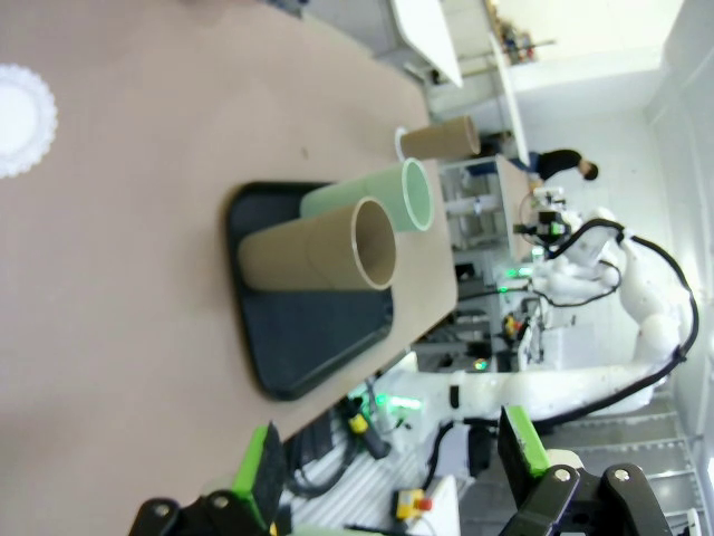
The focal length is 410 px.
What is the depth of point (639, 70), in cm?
287.7
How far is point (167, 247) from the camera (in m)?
0.359
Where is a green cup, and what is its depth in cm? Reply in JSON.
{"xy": [399, 187], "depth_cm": 44.6}
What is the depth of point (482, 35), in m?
3.174
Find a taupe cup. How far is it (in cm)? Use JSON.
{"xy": [343, 248], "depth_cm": 34.8}
